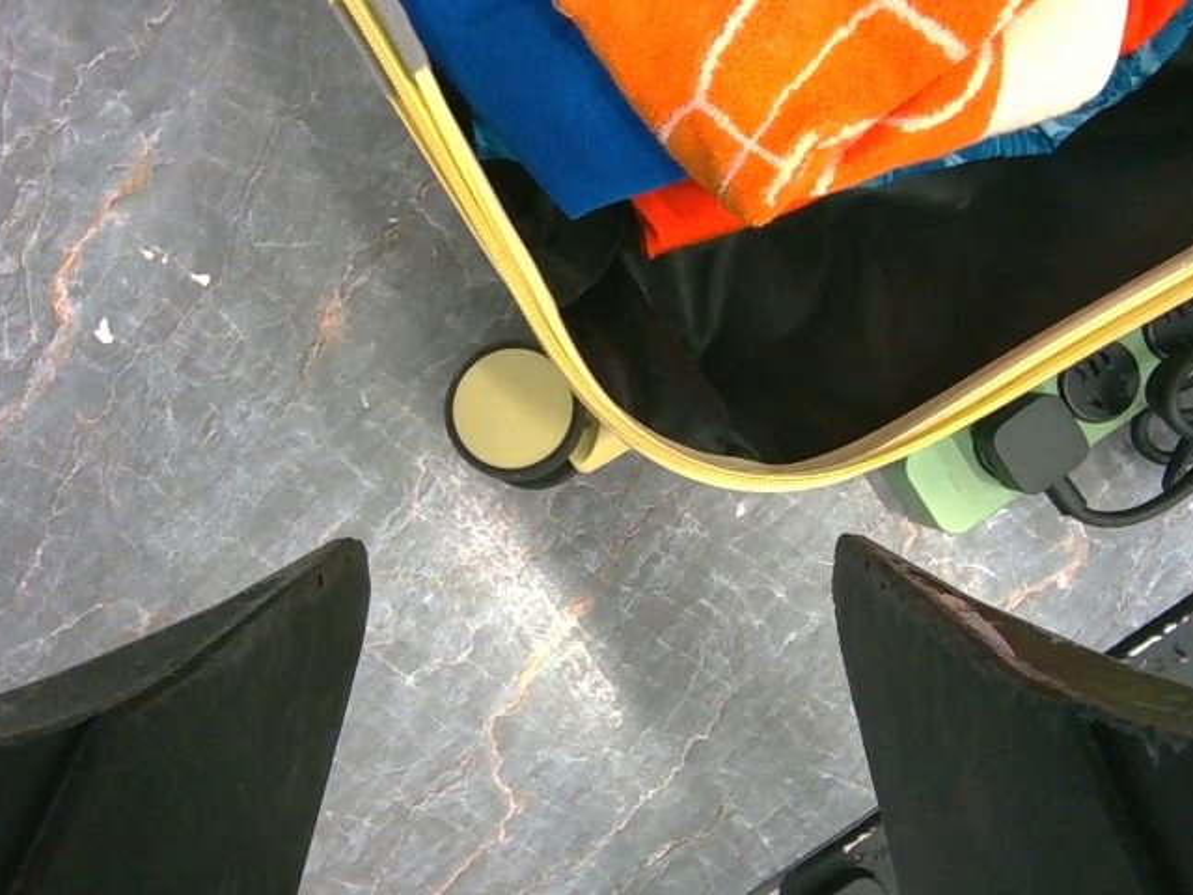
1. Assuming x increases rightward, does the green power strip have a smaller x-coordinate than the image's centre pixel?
no
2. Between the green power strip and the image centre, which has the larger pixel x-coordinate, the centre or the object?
the object
